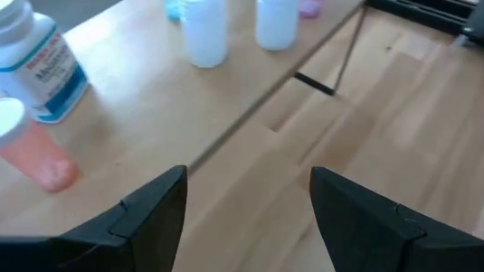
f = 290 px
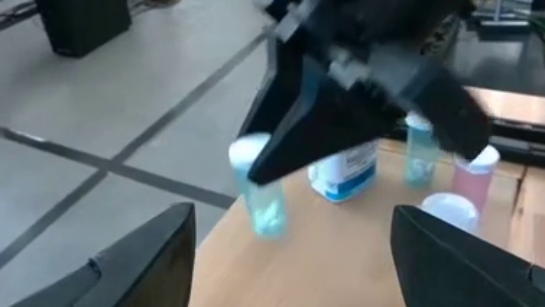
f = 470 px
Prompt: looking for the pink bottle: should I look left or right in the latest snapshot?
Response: right

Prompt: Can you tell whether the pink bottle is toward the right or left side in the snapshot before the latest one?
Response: left

